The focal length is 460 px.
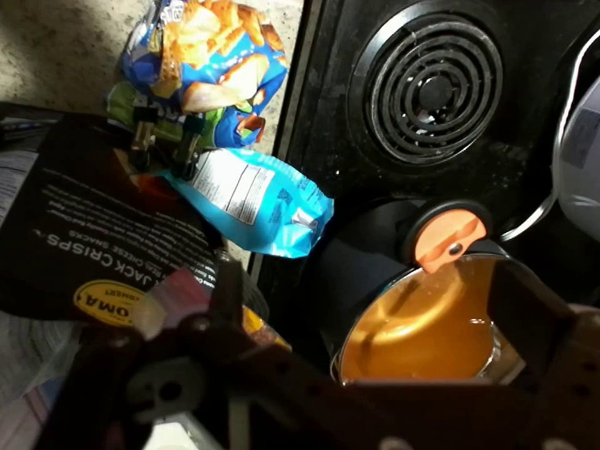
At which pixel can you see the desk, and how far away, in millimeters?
[57,49], 417 millimeters

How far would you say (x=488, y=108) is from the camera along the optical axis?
1.730 ft

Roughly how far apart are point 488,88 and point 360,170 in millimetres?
162

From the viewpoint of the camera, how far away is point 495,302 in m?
0.16

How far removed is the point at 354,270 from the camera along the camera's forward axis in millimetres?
471

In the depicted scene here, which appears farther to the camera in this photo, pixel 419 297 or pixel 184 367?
pixel 419 297

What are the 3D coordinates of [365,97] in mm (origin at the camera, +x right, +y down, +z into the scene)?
(68, -133, 485)

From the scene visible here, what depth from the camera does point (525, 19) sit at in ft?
1.63

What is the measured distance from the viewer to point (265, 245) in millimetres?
420

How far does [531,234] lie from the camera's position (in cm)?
64.5

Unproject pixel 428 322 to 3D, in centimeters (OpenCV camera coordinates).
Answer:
(15.9, 12.2, 57.9)

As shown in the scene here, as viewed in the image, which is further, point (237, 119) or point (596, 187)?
point (596, 187)

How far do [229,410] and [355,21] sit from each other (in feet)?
1.42

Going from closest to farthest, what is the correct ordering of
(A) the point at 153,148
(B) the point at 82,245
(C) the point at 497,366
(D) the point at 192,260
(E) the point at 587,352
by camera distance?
(E) the point at 587,352 → (B) the point at 82,245 → (D) the point at 192,260 → (A) the point at 153,148 → (C) the point at 497,366

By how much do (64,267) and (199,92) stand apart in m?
0.17

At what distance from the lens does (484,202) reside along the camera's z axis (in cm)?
60.7

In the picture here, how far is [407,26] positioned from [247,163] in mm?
210

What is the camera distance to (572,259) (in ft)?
2.25
